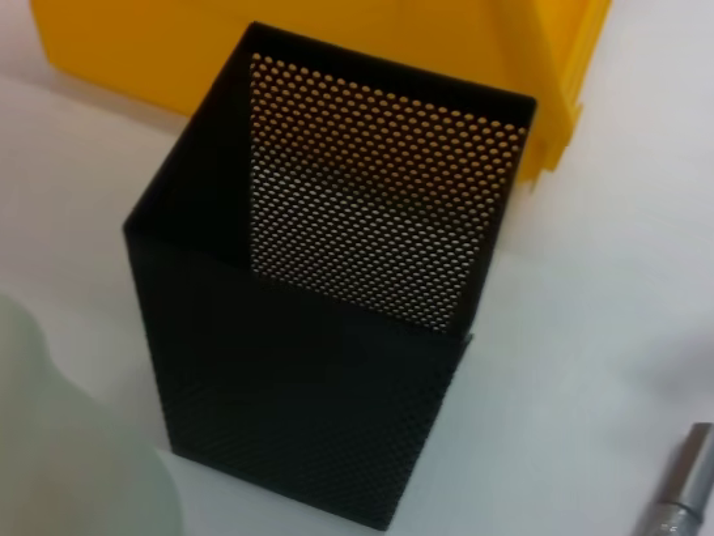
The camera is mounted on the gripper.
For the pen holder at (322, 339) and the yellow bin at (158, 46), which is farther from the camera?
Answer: yellow bin
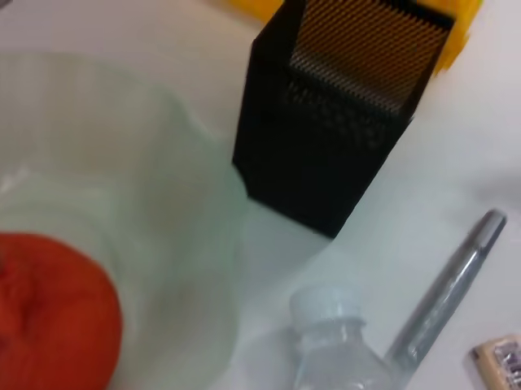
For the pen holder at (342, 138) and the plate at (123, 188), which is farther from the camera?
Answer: plate
